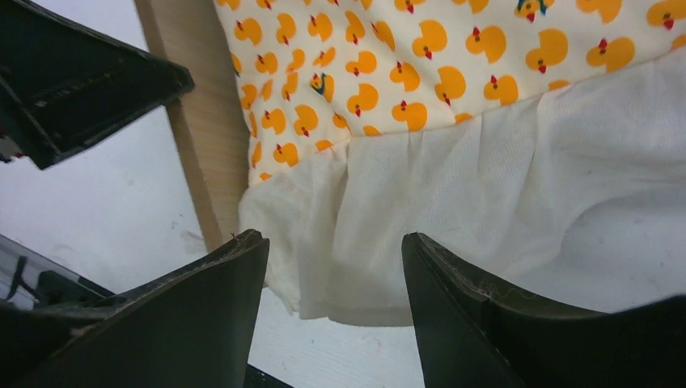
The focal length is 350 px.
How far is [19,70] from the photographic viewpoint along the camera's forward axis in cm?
14.6

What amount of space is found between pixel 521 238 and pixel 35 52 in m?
0.24

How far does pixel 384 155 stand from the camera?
176 mm

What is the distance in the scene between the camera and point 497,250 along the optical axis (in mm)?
174

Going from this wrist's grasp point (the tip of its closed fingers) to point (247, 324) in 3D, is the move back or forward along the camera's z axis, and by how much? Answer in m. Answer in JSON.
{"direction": "back", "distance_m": 0.031}

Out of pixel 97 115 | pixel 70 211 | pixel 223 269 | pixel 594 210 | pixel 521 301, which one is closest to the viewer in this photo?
pixel 521 301

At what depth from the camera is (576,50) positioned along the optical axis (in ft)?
0.47

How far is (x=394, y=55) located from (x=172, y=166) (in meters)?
0.31

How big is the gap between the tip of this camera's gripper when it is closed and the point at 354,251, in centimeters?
3.4

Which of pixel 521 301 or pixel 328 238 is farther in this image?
pixel 328 238

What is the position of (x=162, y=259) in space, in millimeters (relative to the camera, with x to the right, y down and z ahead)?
(-205, 76, 401)

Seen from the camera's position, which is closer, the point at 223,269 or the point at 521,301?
the point at 521,301

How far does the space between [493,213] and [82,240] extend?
50.1 cm

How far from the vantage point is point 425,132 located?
17.1 centimetres

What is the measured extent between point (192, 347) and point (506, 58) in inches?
6.38

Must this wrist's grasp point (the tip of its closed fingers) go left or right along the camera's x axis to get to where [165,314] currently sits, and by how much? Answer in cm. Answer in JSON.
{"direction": "left", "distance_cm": 2.9}

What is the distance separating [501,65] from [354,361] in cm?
27.2

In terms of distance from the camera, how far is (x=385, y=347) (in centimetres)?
30.8

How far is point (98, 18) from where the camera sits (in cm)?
44.4

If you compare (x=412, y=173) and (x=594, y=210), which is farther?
(x=594, y=210)

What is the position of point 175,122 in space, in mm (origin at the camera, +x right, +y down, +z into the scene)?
(-100, -43, 210)

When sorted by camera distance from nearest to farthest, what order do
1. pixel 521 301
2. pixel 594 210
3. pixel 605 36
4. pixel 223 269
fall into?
pixel 521 301 → pixel 223 269 → pixel 605 36 → pixel 594 210

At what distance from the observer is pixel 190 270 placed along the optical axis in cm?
9.6

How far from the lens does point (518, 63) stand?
0.505 ft

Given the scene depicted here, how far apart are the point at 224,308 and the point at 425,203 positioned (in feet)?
0.36

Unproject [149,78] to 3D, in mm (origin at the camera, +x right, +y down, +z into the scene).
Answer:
(-101, -60, 183)

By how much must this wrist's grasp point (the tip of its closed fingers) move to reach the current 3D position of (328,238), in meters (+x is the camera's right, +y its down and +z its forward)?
(-0.003, 0.005, 0.034)
